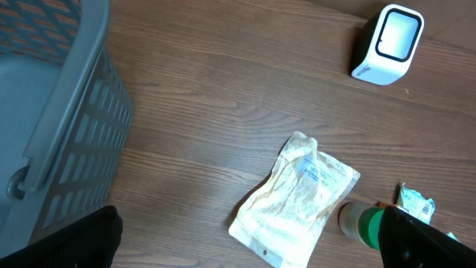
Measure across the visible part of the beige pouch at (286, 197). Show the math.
Real size ~ 12.3 cm
Edges: (266, 182), (324, 224)
Size in pixels = sqrt((324 - 266)**2 + (224 - 182)**2) = 72 px
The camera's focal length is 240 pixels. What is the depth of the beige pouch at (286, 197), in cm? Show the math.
Distance = focal length * real size / size in pixels = 240 * 12.3 / 72 = 41.0 cm
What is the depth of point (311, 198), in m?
0.415
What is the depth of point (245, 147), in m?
0.447
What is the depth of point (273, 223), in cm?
40.9
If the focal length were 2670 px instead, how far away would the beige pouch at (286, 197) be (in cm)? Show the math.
Distance = focal length * real size / size in pixels = 2670 * 12.3 / 72 = 456.1 cm
